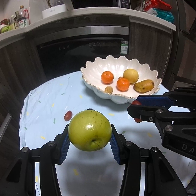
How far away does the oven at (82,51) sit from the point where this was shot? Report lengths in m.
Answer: 0.51 metres
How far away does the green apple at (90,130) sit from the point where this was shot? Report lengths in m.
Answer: 0.08 metres
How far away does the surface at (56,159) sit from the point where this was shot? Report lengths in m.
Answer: 0.06 metres
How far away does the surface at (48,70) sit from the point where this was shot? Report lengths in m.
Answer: 0.59 metres
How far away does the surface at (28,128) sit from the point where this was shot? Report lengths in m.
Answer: 0.20 metres
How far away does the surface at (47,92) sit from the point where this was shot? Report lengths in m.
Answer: 0.32 metres
